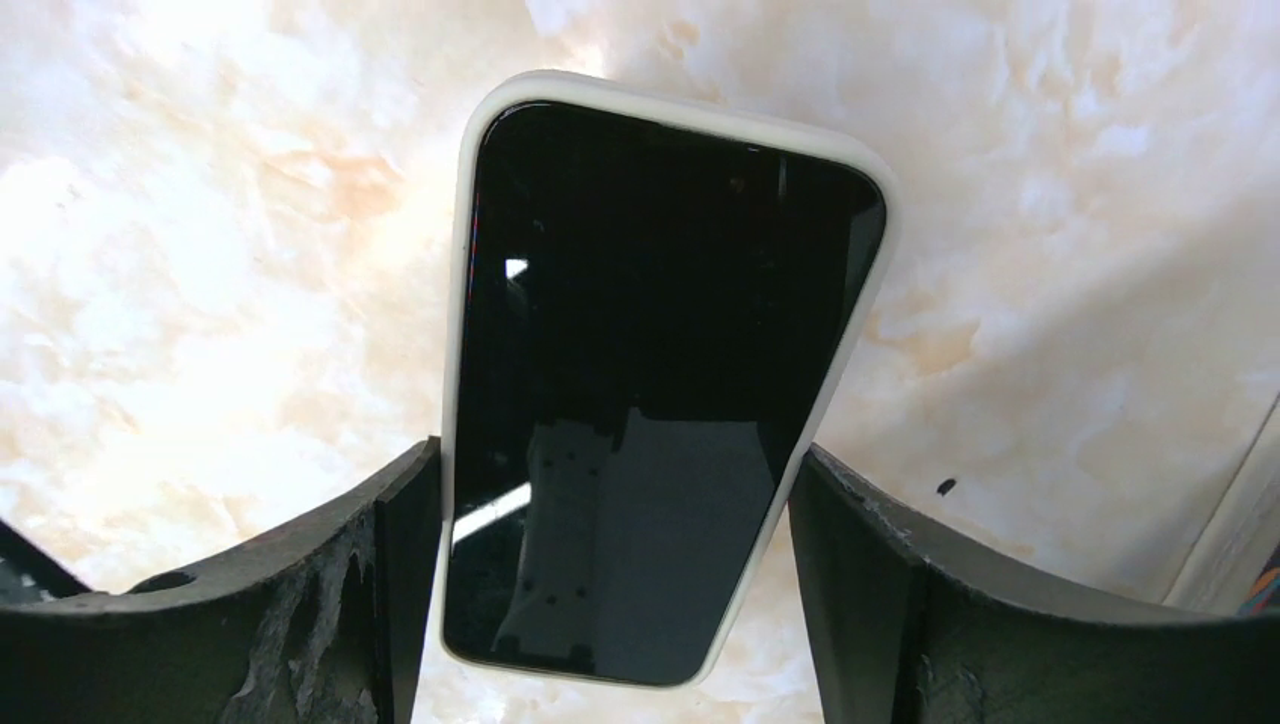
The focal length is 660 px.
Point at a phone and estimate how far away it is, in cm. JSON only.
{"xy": [678, 225], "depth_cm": 10.8}
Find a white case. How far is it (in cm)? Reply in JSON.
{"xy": [575, 89], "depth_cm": 9.8}
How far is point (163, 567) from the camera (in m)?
0.221
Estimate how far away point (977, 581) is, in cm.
7.4
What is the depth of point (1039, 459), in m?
0.193
